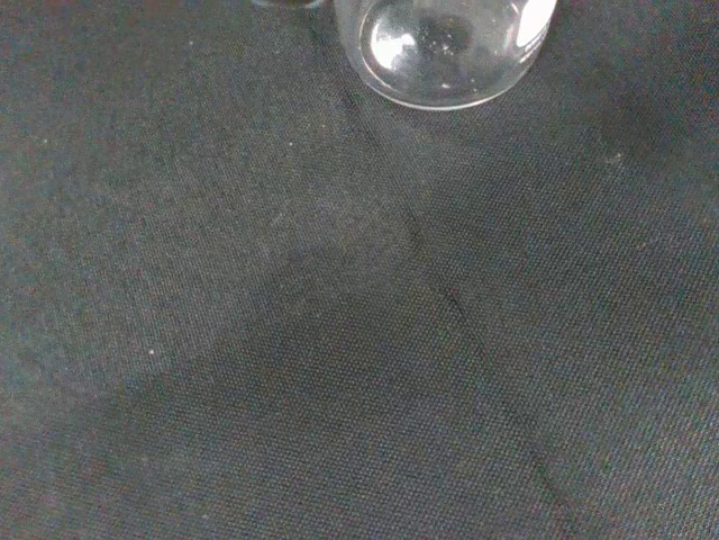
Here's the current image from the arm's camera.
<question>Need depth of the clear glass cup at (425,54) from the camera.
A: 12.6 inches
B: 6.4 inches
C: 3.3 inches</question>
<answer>B</answer>
